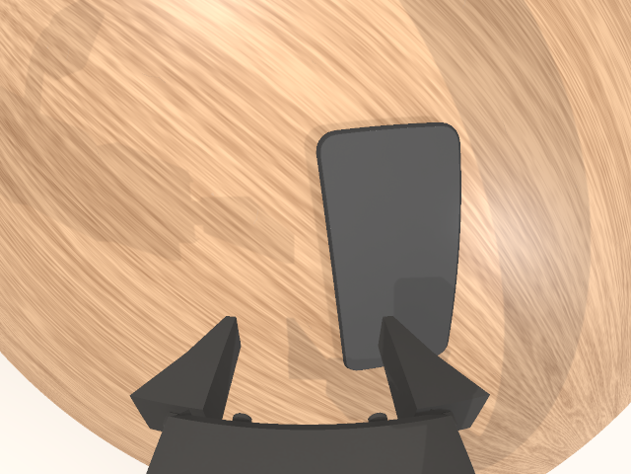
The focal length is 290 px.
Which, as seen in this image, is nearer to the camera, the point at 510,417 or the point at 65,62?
the point at 65,62

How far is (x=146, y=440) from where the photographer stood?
247 millimetres

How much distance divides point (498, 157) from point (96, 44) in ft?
0.79

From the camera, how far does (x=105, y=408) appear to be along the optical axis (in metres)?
0.23

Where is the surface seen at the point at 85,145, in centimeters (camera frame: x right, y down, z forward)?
(-13.8, -5.5, 13.1)

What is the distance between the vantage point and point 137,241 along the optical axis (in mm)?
154

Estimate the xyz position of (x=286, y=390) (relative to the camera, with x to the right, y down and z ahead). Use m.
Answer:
(-0.022, 0.116, 0.199)

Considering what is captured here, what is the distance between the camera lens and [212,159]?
138mm

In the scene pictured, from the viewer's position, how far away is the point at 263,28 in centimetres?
11.4

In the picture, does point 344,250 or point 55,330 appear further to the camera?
point 55,330

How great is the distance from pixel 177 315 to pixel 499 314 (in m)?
0.22

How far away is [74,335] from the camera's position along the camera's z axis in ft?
0.61

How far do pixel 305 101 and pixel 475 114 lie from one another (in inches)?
3.54

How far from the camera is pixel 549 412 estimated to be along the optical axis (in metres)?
0.25

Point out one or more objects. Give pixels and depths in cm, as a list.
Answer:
- phone (391, 231): 14.4 cm

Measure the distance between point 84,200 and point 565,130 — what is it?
0.31 m

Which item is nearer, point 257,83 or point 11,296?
point 257,83

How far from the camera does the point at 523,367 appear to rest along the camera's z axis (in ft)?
0.67
